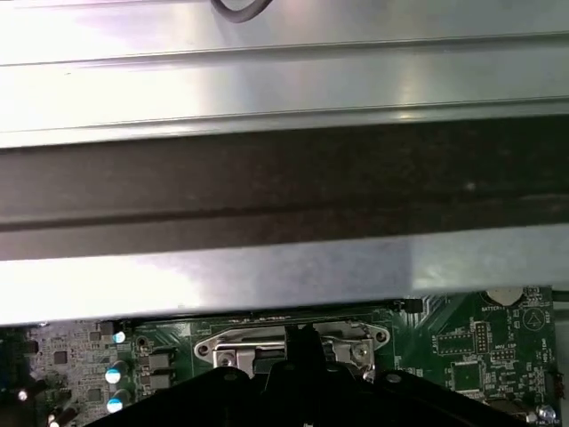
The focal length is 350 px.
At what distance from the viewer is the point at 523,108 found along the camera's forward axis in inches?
8.51

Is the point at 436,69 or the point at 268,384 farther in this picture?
the point at 436,69

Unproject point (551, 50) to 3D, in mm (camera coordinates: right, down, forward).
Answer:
(165, -104, 213)

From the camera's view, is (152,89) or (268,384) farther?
(152,89)

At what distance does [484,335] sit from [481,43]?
173 millimetres

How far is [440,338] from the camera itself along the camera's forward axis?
0.19 meters

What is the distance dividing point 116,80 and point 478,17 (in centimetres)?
22.3

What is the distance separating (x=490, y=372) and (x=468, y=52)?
0.19 m

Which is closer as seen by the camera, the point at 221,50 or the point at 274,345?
the point at 274,345

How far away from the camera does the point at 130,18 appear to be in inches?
8.26

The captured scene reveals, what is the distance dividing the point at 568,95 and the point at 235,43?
0.21 m

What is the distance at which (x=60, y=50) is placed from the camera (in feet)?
0.69

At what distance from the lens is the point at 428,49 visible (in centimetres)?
21.2

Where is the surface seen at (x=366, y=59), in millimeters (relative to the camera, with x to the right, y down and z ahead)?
(51, -98, 212)

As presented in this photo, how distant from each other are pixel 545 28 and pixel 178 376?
29.4 centimetres

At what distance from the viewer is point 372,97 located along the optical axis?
0.703ft

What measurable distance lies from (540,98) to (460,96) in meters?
0.05

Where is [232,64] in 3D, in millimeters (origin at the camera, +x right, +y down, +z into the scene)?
(-30, -94, 212)

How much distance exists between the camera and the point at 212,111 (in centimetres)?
21.3

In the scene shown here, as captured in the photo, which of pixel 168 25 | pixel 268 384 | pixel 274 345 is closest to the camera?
pixel 268 384

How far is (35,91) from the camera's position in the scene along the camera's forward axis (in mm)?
211

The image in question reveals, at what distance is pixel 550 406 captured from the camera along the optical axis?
189mm

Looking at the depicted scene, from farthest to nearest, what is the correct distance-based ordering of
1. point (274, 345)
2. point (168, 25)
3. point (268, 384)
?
point (168, 25) → point (274, 345) → point (268, 384)
